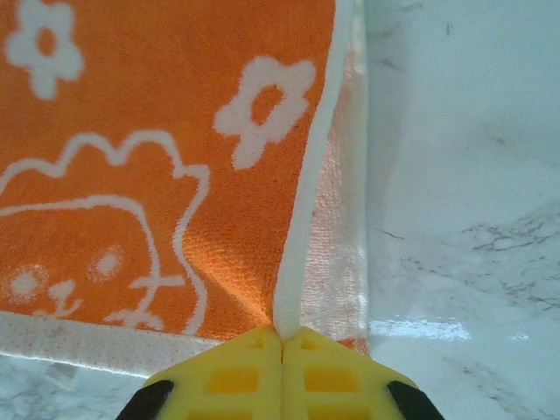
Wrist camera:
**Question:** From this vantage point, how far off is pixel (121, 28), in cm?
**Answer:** About 15.9 centimetres.

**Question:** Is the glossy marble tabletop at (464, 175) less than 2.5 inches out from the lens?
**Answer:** no

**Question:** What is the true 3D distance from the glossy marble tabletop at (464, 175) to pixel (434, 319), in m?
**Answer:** About 0.063 metres apart.

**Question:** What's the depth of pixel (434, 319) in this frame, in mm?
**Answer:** Its depth is about 149 millimetres.

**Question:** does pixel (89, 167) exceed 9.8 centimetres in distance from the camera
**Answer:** yes

